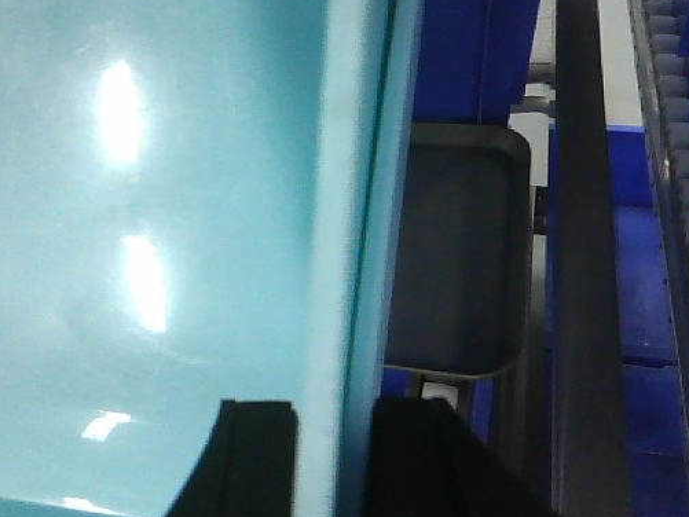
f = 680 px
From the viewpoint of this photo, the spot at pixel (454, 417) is 4 inches away.
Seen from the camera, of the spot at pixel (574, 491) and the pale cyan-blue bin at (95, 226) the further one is the spot at pixel (574, 491).
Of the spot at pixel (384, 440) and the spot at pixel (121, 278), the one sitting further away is the spot at pixel (121, 278).
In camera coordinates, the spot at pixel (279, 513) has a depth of 3 inches.
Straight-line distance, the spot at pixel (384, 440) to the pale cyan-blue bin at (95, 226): 5 inches.
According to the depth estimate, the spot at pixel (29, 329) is 8 inches from the camera.
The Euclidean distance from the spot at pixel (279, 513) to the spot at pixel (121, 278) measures 5 inches.
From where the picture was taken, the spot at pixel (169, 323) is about 7 inches away.
